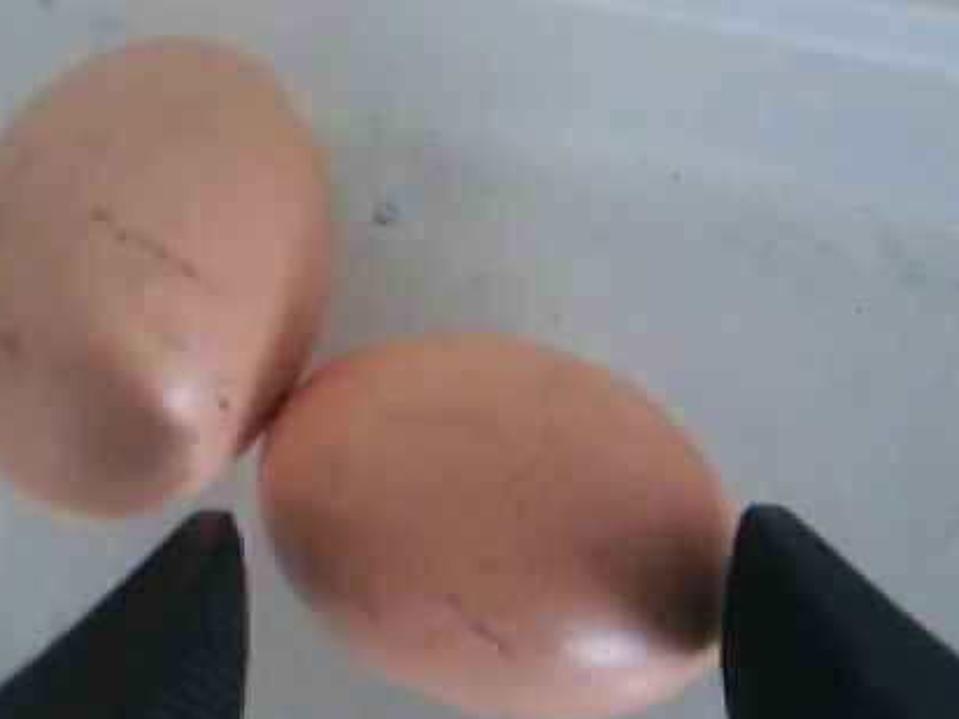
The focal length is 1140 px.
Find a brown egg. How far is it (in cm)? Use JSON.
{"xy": [494, 520], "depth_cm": 11.6}
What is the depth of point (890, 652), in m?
0.088
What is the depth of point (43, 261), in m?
0.117
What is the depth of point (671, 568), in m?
0.119
